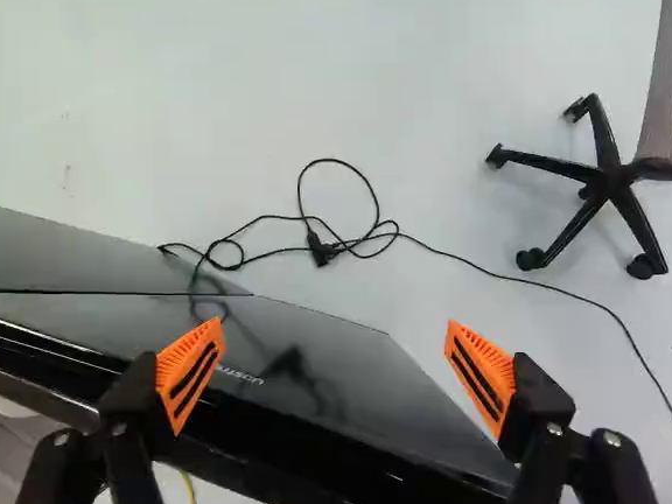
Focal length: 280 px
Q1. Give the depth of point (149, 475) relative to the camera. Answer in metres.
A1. Around 0.085 m.

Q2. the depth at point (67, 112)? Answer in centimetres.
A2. The depth is 112.1 cm.

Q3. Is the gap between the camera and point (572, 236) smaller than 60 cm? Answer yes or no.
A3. no

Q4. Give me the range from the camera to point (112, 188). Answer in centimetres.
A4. Estimated at 106.1 cm.

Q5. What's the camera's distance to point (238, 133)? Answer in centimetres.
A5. It's roughly 106.6 cm from the lens.

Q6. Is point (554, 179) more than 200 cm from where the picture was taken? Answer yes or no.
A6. no

